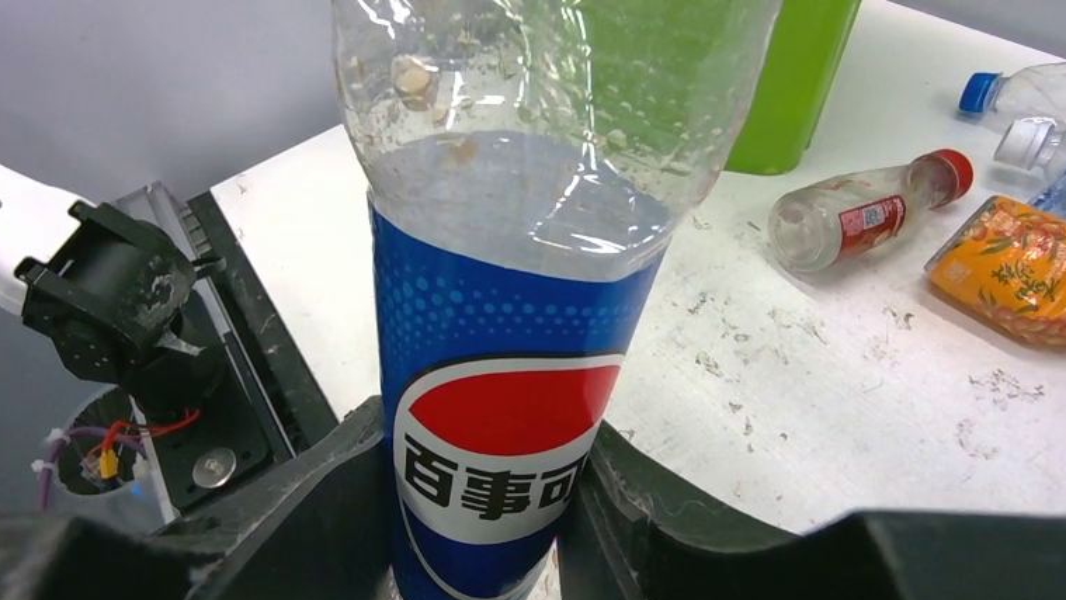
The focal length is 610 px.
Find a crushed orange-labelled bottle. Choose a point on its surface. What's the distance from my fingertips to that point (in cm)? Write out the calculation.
Where the fingertips would meet: pixel (476, 411), depth ≈ 14.9 cm
Crushed orange-labelled bottle: pixel (1007, 266), depth ≈ 35.9 cm
Forward = object depth − fingertip depth = 35.9 − 14.9 = 21.0 cm
Right of the fingertips ≈ 31.2 cm
Down from the fingertips ≈ -6.0 cm
Straight-line distance = √(forward² + right² + down²) = √(21.0² + 31.2² + (-6.0)²) = 38.1 cm
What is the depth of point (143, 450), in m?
0.424
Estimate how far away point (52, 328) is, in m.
0.342
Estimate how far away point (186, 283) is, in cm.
38.3
